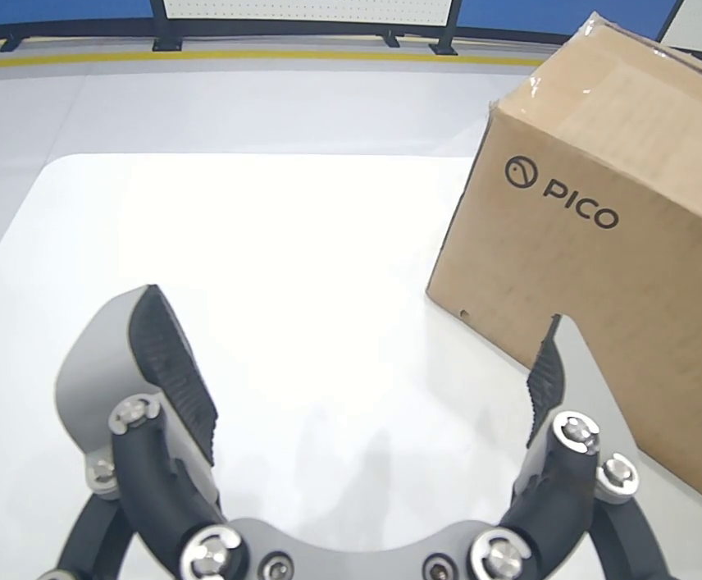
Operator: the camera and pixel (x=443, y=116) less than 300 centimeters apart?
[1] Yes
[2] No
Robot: 1
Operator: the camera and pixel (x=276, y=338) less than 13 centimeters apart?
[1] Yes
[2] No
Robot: 2
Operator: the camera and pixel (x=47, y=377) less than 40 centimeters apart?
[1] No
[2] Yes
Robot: 2
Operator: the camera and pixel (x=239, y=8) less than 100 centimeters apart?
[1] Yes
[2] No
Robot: 2
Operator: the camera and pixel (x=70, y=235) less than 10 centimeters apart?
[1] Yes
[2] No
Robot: 2
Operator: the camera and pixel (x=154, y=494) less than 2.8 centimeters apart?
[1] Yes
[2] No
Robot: 2
